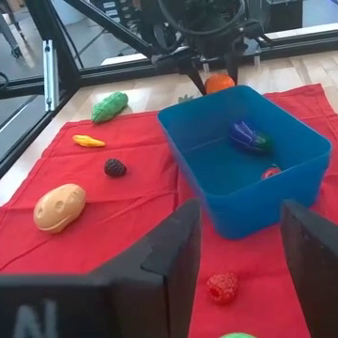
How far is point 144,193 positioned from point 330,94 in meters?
0.34

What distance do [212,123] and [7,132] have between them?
281.0cm

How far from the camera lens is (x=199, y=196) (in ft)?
0.98

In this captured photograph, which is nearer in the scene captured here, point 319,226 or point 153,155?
point 319,226

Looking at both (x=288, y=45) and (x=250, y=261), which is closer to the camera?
(x=250, y=261)

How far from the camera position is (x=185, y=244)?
0.08 metres

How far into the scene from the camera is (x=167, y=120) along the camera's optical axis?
1.269ft

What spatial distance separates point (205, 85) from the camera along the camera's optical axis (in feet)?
1.66

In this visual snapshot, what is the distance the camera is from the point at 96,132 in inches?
21.01

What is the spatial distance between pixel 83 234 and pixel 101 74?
1.557 ft

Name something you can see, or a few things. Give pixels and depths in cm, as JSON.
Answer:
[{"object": "blue container", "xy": [242, 161], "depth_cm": 38.1}]

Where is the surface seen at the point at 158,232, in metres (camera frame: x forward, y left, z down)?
(0.079, 0.002, 0.016)

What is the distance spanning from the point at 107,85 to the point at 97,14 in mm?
144

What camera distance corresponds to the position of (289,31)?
708mm

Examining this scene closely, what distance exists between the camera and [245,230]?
0.28 metres

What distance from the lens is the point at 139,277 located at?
0.06 metres

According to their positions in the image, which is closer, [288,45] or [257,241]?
[257,241]

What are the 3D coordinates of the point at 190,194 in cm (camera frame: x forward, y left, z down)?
(34.9, -2.6, 2.9)
